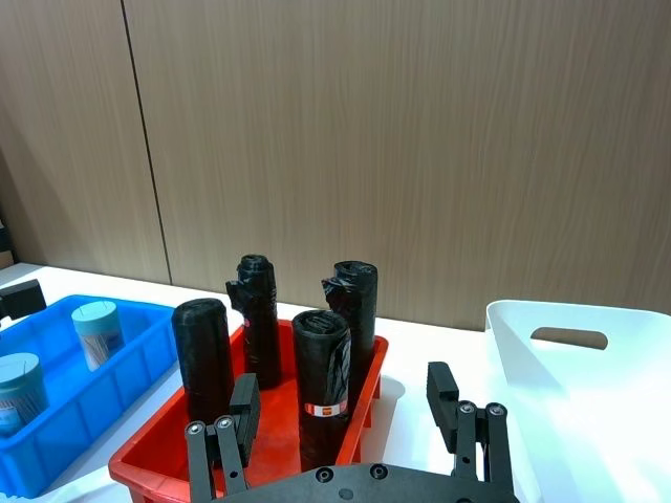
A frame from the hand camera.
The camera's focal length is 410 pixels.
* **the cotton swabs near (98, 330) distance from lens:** 0.488 m
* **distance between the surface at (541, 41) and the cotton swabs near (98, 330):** 0.608 m
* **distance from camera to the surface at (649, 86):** 0.437 m
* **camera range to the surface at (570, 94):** 0.463 m
